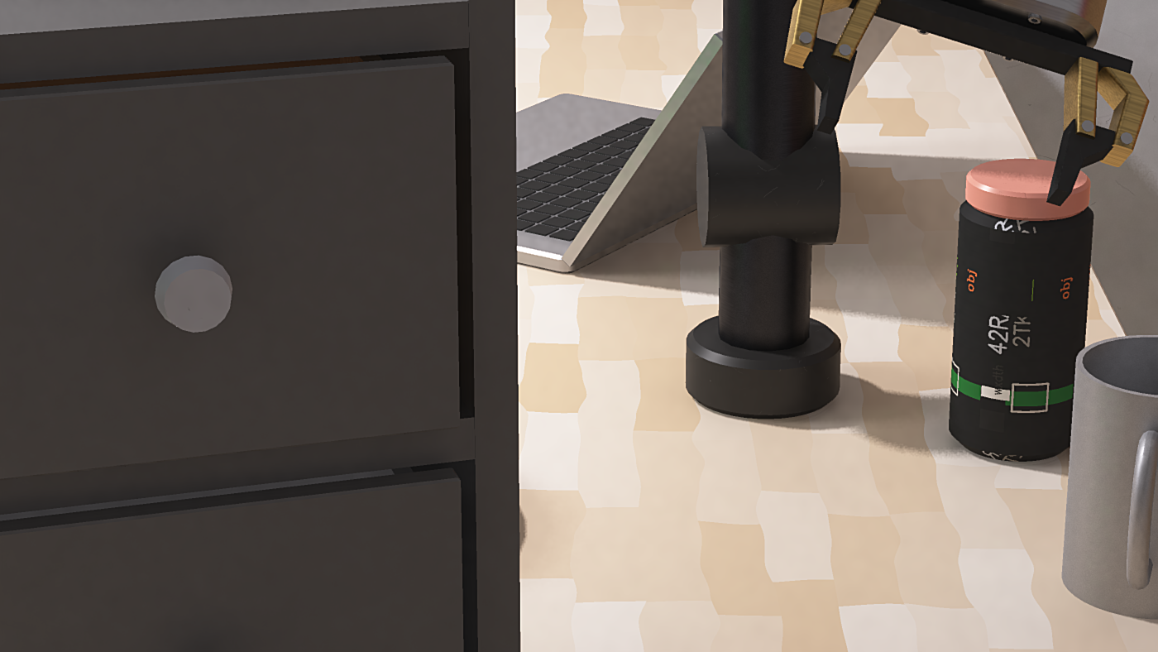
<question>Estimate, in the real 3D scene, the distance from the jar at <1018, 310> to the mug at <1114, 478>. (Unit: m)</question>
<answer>0.2</answer>
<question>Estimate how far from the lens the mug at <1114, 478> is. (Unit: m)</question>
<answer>1.3</answer>
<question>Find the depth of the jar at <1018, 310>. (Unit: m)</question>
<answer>1.5</answer>
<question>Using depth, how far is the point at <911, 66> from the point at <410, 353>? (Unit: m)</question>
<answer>1.3</answer>
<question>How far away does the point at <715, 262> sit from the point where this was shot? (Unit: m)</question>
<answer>1.8</answer>
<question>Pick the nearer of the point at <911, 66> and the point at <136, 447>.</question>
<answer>point at <136, 447></answer>
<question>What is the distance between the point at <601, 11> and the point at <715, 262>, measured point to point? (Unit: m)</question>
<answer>0.7</answer>
